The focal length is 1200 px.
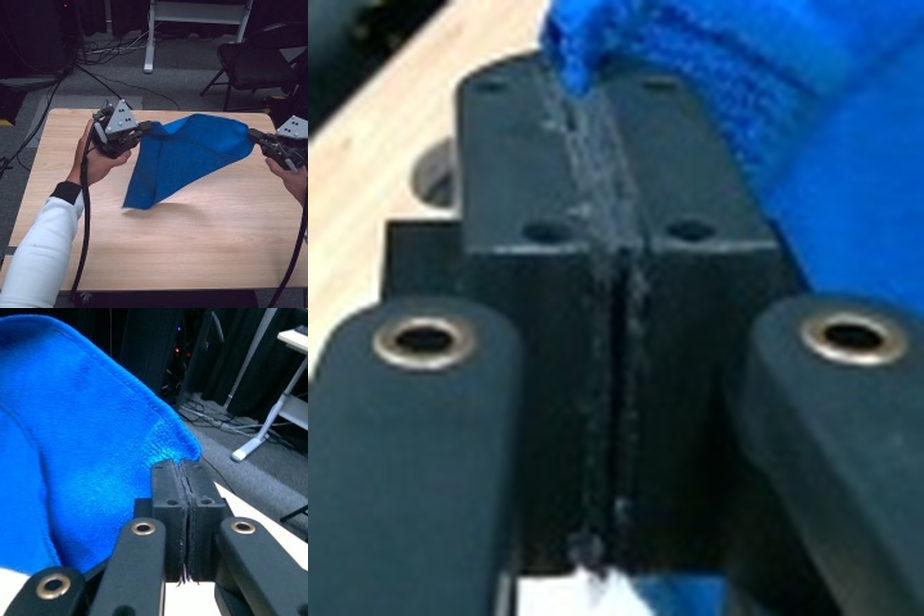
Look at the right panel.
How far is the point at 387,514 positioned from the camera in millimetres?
63

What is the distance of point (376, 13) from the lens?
1.711 metres

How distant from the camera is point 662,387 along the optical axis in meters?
0.091

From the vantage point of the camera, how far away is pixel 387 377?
0.243 feet

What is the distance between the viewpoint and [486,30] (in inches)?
22.73

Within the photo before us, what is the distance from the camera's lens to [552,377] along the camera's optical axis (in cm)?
9.1

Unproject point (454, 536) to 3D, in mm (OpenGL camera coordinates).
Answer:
(-8, -11, -61)

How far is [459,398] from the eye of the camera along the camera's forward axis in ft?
0.237

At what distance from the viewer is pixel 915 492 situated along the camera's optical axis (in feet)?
0.218

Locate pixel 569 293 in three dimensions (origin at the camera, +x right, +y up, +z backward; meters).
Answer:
(-0.004, 0.001, -0.089)

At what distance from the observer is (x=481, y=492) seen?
65 mm

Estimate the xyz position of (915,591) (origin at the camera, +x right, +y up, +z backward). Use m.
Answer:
(0.014, -0.013, -0.060)
